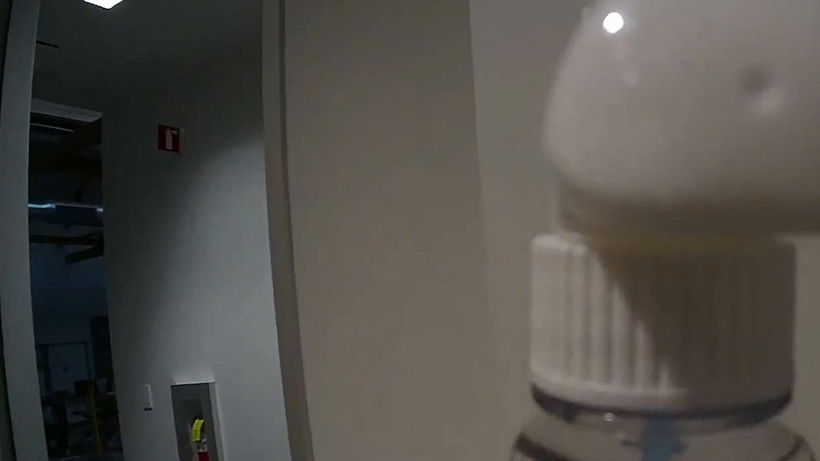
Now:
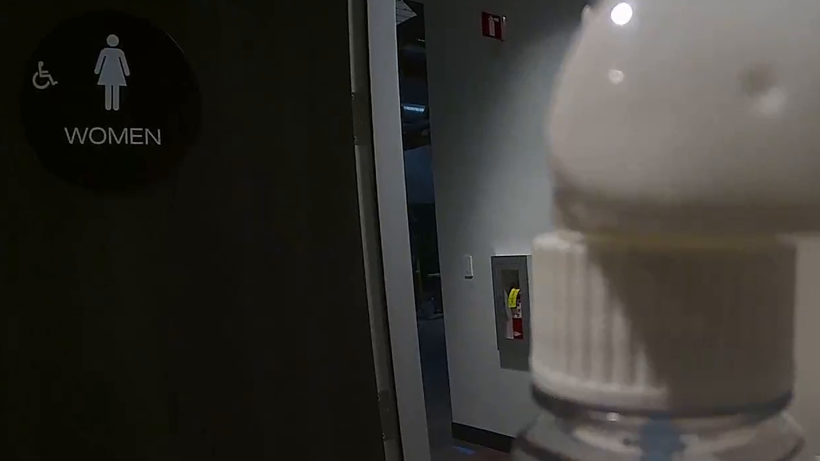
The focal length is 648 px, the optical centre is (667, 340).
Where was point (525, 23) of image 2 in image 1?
[204, 137]
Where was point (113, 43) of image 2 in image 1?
out of view
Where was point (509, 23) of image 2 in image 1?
[187, 137]
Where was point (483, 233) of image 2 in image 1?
[162, 359]
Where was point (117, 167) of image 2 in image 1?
out of view
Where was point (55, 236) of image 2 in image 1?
out of view
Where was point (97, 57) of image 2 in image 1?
out of view
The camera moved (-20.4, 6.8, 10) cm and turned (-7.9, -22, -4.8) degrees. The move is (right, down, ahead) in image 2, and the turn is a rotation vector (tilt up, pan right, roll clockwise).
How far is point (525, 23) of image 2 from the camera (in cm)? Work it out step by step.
Same point in image 1: (204, 137)
Lens distortion: too large to triangulate
Estimated depth ≈ 314.2 cm
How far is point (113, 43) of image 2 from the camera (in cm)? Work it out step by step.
Same point in image 1: out of view, so can't triangulate
Estimated depth ≈ 89.0 cm
